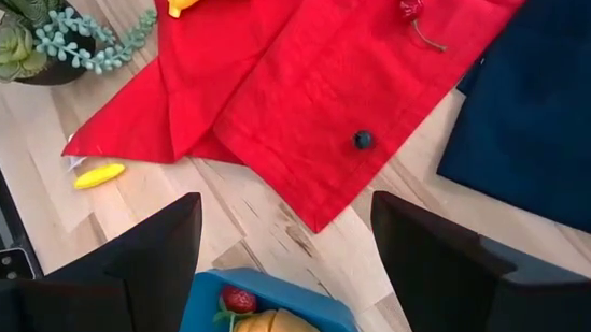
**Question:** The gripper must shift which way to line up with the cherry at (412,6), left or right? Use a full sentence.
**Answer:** Measured against the claw, the cherry at (412,6) lies right.

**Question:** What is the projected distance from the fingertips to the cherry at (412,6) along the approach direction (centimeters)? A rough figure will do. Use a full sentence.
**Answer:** Measured along the approach axis, the fingertips are short of the cherry at (412,6) by 19 cm.

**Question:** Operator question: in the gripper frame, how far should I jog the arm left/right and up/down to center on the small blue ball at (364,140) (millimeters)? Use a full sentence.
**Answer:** The sideways and vertical offset from the gripper's axis to the small blue ball at (364,140) is 72 mm right and 35 mm down.

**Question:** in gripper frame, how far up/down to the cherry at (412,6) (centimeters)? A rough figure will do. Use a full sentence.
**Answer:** The gripper's vertical error to the cherry at (412,6), expressed in its own frame, is 6 cm up.

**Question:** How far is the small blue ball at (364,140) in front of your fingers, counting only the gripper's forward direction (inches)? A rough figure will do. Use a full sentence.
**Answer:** Projected onto the approach axis, the distance from the fingertips to the small blue ball at (364,140) comes to 6 in.

